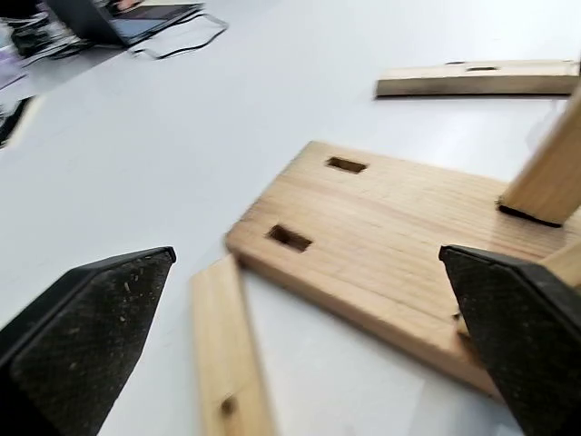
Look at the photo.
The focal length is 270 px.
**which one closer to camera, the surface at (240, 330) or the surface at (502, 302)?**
That would be the surface at (502, 302).

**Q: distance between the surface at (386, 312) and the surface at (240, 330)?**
8.5 cm or so.

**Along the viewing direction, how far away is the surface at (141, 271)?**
Depth: 7.9 cm.

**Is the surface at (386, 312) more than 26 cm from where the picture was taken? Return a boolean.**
False

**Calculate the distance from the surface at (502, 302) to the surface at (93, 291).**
Estimated: 9.6 cm.

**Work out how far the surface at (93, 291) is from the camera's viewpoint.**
Its depth is about 6.1 cm.

